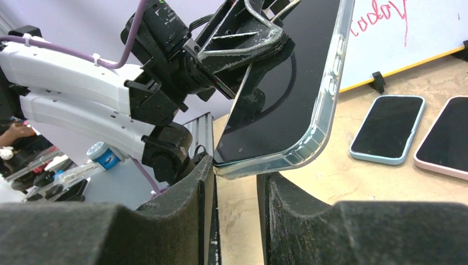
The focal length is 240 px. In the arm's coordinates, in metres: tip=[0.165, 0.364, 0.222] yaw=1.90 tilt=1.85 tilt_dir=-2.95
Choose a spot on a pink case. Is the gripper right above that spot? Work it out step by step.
Pink case: at (449, 171)
Where the gripper would land: (235, 160)
Offset right in the image ≈ 0.191 m
Offset up in the image ≈ 0.098 m, ignoring height (the point only appears below the landing spot because of the viewpoint)
Image right, in the arm's axes = (cos(yaw), sin(yaw)) = (cos(1.90), sin(1.90)) = (-0.323, 0.946)
Image up, in the arm's axes = (-sin(yaw), cos(yaw)) = (-0.946, -0.323)
Move = offset right · image right + offset up · image up = 0.191 · (-0.323, 0.946) + 0.098 · (-0.946, -0.323) = (-0.154, 0.149) m
Target = tip + move = (0.165, 0.364) + (-0.154, 0.149) = (0.011, 0.513) m
Distance to move = √((-0.154)² + 0.149²) = 0.214 m
Lined up (within 0.02 m)? 0.214 ≥ 0.02, so no
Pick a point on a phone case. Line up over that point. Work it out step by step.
Phone case: at (391, 161)
Where the gripper would land: (235, 160)
Offset right in the image ≈ 0.146 m
Offset up in the image ≈ 0.142 m
Image right, in the arm's axes = (cos(yaw), sin(yaw)) = (cos(1.90), sin(1.90)) = (-0.323, 0.946)
Image up, in the arm's axes = (-sin(yaw), cos(yaw)) = (-0.946, -0.323)
Move = offset right · image right + offset up · image up = 0.146 · (-0.323, 0.946) + 0.142 · (-0.946, -0.323) = (-0.181, 0.092) m
Target = tip + move = (0.165, 0.364) + (-0.181, 0.092) = (-0.016, 0.456) m
Distance to move = √((-0.181)² + 0.092²) = 0.203 m
Lined up to begin with (within 0.02 m)? 0.203 ≥ 0.02, so no
